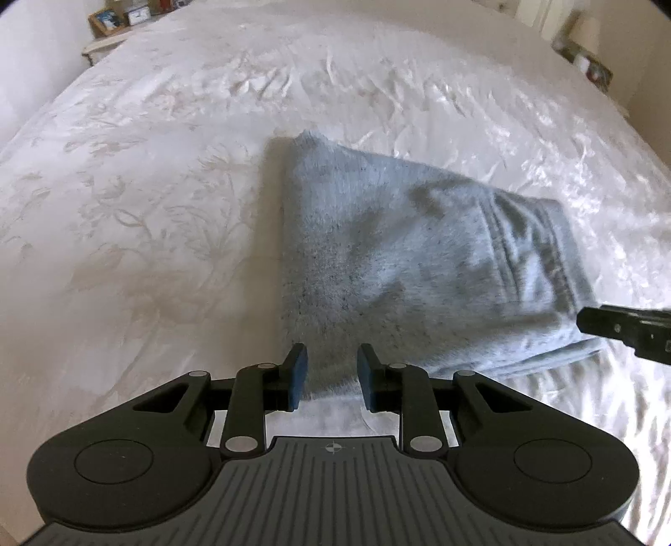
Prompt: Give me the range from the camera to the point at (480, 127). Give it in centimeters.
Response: 37.8 cm

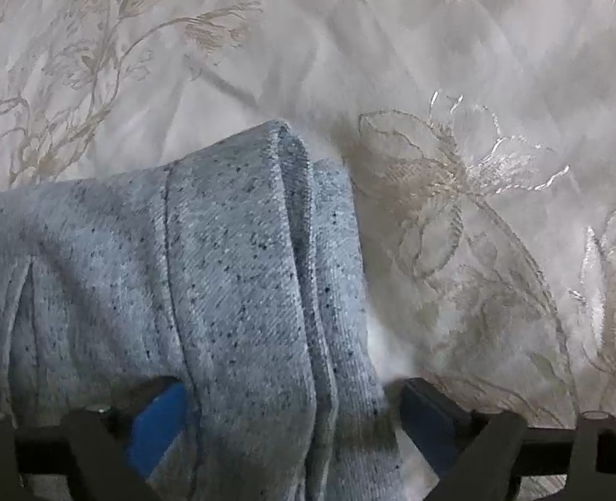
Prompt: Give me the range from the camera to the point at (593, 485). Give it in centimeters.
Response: 5.8 cm

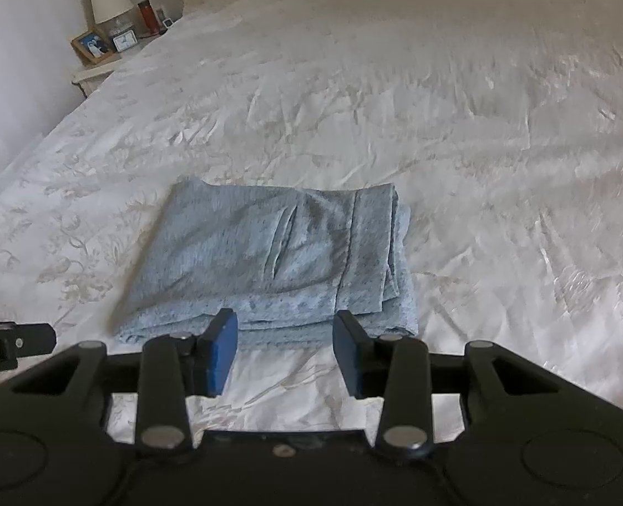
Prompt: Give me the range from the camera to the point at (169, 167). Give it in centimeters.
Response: 63.4 cm

